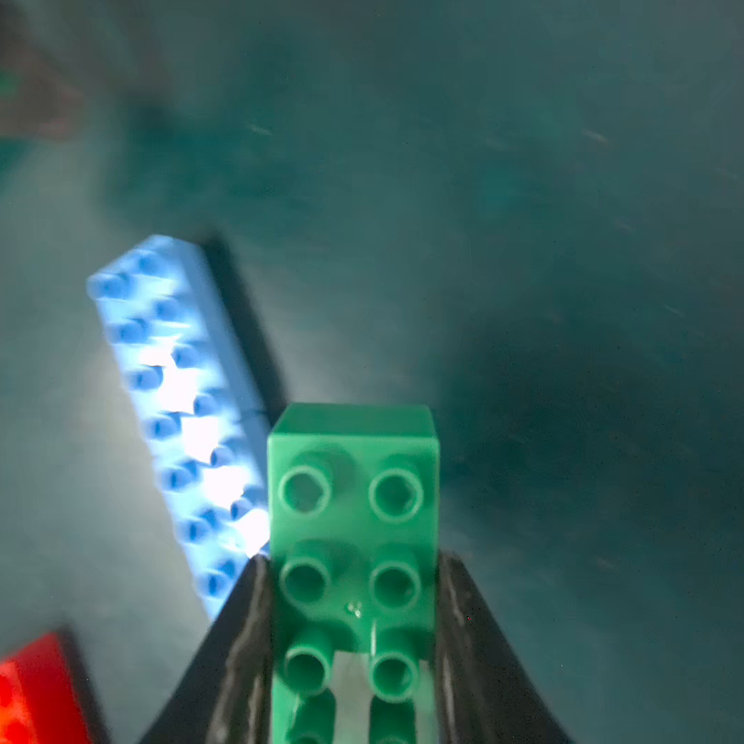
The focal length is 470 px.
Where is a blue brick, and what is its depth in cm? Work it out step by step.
Location: (187, 381)
Endpoints: (145, 440), (259, 399)
Apparent size = √((259 - 145)² + (440 - 399)²) = 121 px
Actual size ≈ 4.0 cm
Distance from the camera = focal length · actual size / apparent size = 470 · 4.0 / 121 = 15.5 cm
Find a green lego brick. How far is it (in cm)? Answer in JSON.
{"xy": [351, 457], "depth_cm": 8.1}
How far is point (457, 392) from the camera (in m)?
0.157
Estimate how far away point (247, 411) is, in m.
0.160
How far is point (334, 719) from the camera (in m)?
0.080
